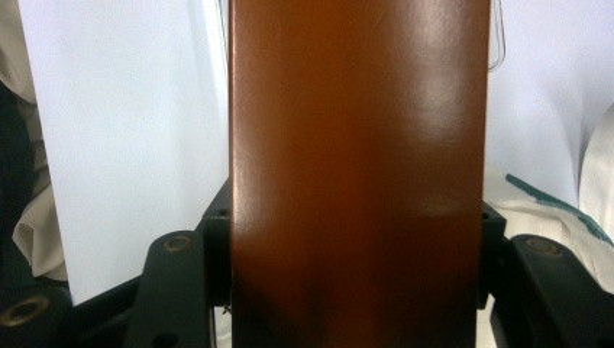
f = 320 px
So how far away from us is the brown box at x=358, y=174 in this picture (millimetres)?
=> 70 mm
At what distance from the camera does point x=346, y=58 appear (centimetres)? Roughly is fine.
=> 7 cm
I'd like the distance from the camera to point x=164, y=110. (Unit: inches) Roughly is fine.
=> 10 in
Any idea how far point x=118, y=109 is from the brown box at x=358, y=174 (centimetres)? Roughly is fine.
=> 24 cm
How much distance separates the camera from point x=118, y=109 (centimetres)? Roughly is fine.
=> 24 cm
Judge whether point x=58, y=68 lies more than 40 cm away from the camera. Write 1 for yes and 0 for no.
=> 0
